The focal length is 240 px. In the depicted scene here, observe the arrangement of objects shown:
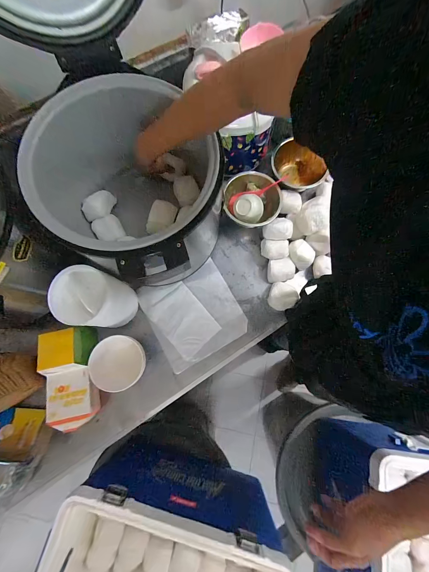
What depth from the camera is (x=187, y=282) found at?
0.71 meters

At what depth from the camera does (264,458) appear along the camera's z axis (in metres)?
1.24

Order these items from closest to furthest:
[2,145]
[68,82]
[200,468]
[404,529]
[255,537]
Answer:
[404,529]
[68,82]
[255,537]
[2,145]
[200,468]

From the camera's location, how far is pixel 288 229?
0.66 m

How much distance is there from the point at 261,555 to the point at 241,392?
3.044ft

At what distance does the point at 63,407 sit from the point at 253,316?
1.757 feet

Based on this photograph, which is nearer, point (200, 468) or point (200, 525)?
point (200, 525)

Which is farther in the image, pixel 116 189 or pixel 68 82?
pixel 116 189

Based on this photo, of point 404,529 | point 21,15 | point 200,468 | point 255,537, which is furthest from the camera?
point 200,468

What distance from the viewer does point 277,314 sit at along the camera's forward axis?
2.260 feet

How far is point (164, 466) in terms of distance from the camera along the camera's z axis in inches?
27.39

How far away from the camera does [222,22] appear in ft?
2.03

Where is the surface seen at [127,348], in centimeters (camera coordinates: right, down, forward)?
(-22.5, 16.4, 63.2)

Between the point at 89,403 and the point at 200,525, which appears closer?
the point at 200,525

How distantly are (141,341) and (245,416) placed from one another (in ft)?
3.27

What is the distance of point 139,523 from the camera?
1.683 feet

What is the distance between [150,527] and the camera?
509 millimetres

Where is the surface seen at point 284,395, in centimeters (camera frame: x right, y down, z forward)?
(41.5, 64.0, 141.2)

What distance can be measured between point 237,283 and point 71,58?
1.974 feet

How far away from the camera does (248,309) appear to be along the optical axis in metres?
0.70

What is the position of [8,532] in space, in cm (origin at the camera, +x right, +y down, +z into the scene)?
(-128.6, 153.7, 152.8)

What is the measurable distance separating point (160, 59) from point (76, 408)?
923 millimetres

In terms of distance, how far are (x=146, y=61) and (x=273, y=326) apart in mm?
773
